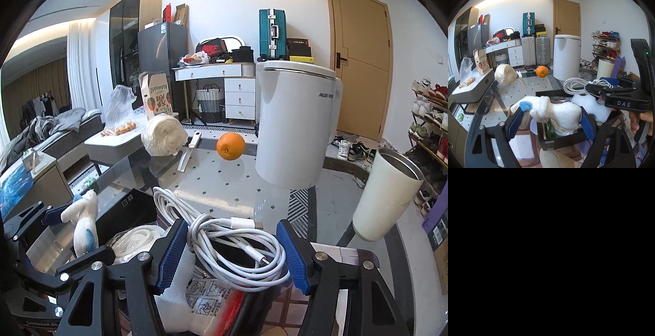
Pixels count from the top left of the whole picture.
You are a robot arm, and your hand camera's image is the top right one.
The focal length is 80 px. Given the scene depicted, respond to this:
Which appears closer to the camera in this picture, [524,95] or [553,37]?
[524,95]

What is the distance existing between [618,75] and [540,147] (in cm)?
153.0

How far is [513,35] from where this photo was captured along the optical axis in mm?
1387

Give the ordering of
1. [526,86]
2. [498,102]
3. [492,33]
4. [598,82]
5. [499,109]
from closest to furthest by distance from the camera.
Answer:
[598,82] < [499,109] < [498,102] < [526,86] < [492,33]

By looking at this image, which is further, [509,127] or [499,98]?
[499,98]

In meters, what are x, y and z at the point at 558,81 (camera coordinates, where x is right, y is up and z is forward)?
(0.039, 0.023, 0.397)

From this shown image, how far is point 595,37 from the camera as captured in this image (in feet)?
4.411

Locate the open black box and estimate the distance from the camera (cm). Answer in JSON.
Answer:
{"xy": [557, 142], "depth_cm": 10.2}

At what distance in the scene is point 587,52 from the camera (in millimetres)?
2073

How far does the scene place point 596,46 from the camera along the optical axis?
5.091ft

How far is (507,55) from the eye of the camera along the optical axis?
1.617 meters

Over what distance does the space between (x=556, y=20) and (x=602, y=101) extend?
250.1 centimetres

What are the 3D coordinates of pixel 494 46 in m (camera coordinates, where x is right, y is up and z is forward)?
(-1.302, 0.914, 1.325)

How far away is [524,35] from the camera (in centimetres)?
146.5

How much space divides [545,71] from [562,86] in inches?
4.39

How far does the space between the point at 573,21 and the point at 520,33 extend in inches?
65.61

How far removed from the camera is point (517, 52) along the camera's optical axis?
1601mm

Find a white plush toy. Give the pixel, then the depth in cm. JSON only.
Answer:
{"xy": [557, 114], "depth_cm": 9.3}

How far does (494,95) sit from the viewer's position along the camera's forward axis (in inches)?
11.37
